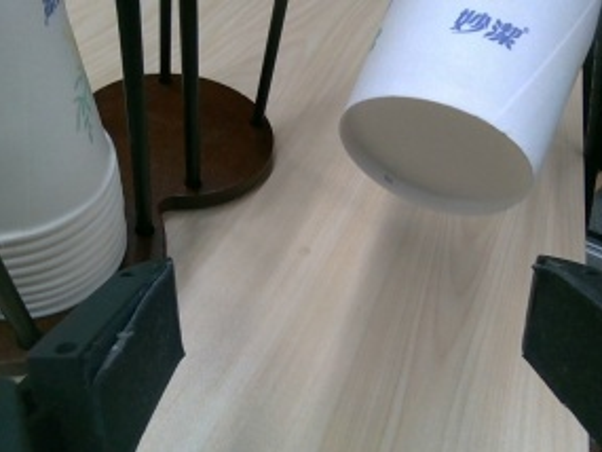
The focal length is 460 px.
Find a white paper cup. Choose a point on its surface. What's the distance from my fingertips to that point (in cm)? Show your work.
Where the fingertips would meet: at (348, 284), depth ≈ 11.4 cm
White paper cup: at (448, 121), depth ≈ 10.5 cm
Ahead = object depth − fingertip depth = 10.5 − 11.4 = -0.9 cm
Right of the fingertips ≈ 2.3 cm
Down from the fingertips ≈ -3.8 cm
Straight-line distance = √(ahead² + right² + down²) = √((-0.9)² + 2.3² + (-3.8)²) = 4.5 cm
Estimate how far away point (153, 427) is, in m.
0.165
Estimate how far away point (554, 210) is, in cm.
29.7
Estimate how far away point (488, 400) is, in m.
0.200
